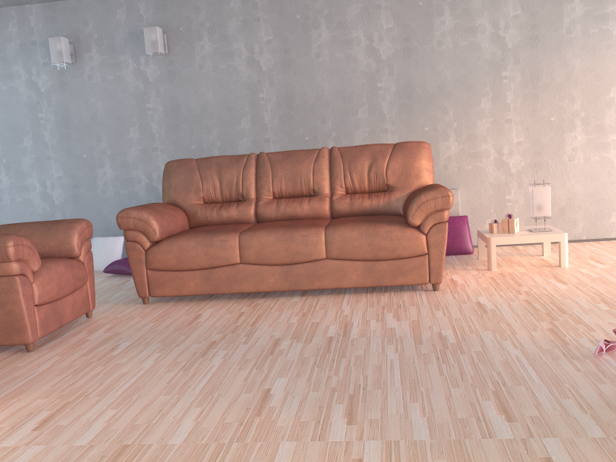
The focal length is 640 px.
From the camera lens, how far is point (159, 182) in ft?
19.5

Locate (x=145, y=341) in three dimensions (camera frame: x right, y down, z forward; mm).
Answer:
(-854, 583, 3342)

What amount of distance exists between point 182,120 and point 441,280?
300 cm

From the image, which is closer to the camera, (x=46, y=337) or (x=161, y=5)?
(x=46, y=337)

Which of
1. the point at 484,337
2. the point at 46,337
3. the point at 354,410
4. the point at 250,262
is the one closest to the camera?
the point at 354,410

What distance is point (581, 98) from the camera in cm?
544

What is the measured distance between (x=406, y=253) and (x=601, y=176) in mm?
2478

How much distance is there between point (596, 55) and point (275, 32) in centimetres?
271

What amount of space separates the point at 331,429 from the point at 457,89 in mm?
4104

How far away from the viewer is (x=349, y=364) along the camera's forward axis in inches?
108

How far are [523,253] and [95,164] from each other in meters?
3.90

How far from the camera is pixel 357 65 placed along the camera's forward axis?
561 cm

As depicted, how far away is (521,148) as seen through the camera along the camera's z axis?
5542 millimetres

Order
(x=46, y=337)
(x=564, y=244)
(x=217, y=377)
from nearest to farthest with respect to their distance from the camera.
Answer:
(x=217, y=377), (x=46, y=337), (x=564, y=244)

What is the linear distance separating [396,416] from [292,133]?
3916 mm

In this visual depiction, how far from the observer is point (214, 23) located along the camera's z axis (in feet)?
18.7

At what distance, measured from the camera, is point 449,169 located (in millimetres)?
5630

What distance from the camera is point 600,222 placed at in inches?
218

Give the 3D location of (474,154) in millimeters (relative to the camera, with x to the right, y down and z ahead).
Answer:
(1440, -666, 5591)

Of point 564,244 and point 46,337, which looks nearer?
point 46,337

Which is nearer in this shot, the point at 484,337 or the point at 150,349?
the point at 484,337

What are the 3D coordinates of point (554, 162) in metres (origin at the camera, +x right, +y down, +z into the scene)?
(2.11, -0.59, 5.52)

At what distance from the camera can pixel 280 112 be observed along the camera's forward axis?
18.8 ft
